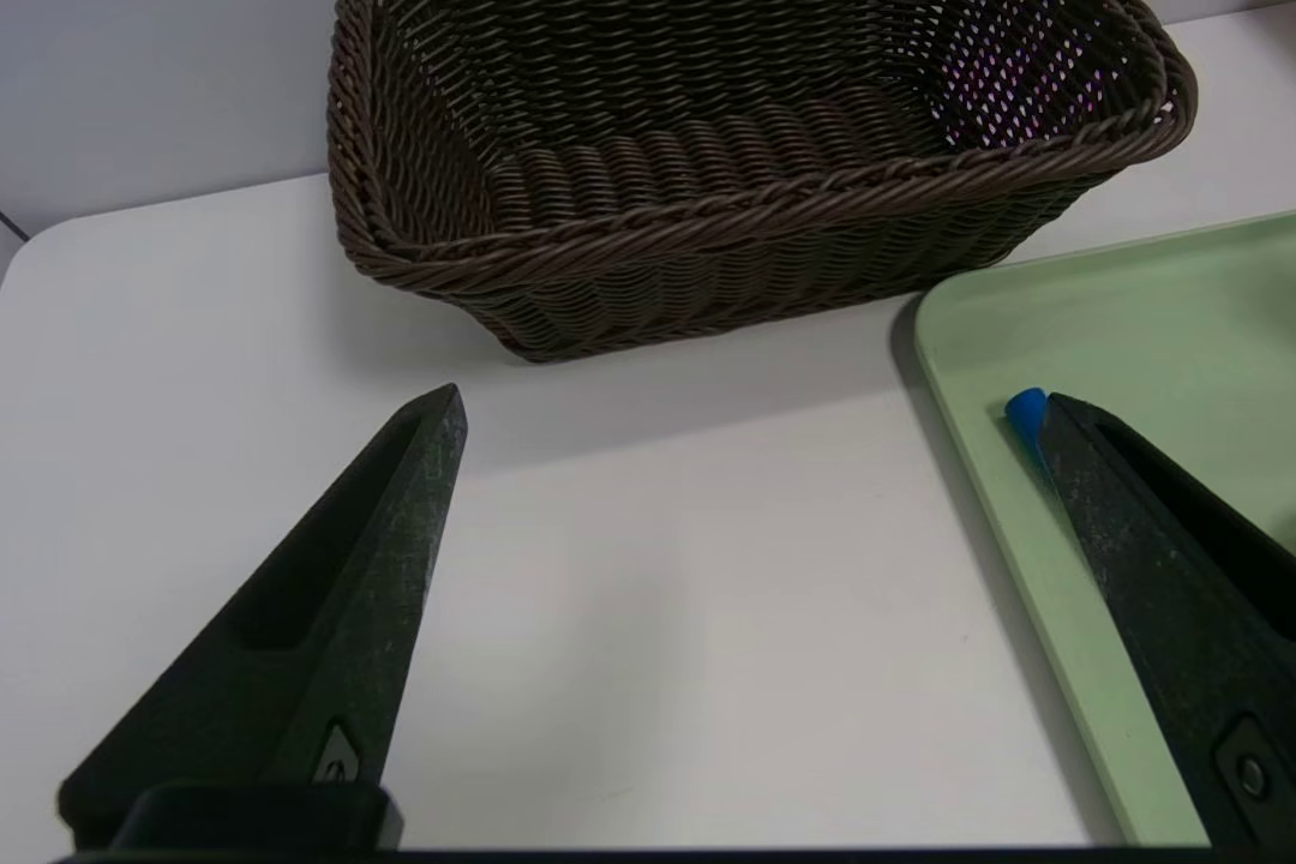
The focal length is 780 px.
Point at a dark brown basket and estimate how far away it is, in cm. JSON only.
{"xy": [639, 172], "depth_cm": 38.3}
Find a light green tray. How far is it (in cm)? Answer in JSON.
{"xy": [1210, 328], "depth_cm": 32.6}
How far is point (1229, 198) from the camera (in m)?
0.368
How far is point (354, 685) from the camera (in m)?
0.079
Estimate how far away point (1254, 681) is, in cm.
7.5
